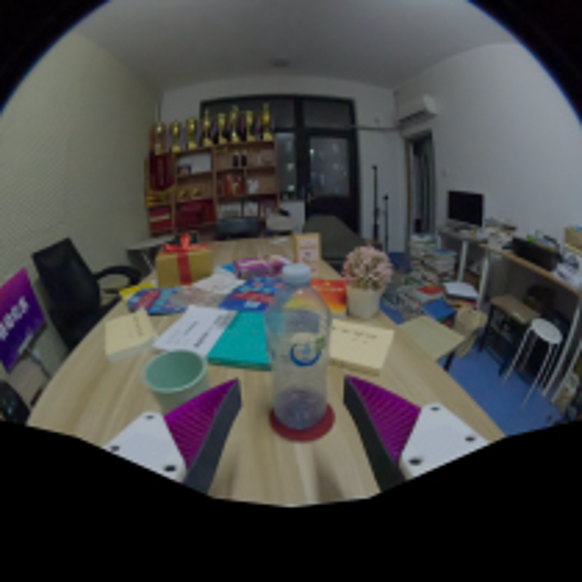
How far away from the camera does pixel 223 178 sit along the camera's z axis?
2855mm

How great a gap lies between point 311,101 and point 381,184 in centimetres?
174.5

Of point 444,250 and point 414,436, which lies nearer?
point 414,436

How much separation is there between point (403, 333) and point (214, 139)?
11.117ft

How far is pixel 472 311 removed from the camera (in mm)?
1408

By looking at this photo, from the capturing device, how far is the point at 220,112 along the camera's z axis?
2683 millimetres

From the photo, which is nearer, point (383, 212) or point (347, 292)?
point (347, 292)

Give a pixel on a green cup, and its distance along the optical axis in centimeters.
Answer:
(175,375), 28.7 centimeters

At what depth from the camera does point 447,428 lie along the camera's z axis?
71 mm

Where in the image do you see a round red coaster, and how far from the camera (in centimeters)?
(303, 433), 27.9 centimeters

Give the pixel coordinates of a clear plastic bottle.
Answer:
[300,361]

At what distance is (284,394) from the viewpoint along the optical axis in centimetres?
25.8

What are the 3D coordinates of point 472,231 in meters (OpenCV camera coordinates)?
(1.949, -0.631, 1.988)

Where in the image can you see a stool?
(544, 331)

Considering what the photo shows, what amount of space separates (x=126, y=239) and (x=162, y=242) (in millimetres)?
481

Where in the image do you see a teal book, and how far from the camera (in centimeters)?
[245, 339], 47.5 centimeters

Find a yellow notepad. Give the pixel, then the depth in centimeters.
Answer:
(361, 342), 45.6 centimeters

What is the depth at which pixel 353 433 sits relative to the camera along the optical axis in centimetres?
27.4

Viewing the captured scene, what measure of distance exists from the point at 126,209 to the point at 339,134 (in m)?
3.17

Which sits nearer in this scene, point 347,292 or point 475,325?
point 347,292

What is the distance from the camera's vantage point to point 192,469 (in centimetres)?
6.6

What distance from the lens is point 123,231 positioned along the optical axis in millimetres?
2233

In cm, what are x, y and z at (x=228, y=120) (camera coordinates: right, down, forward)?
(-88.6, -239.6, 270.0)
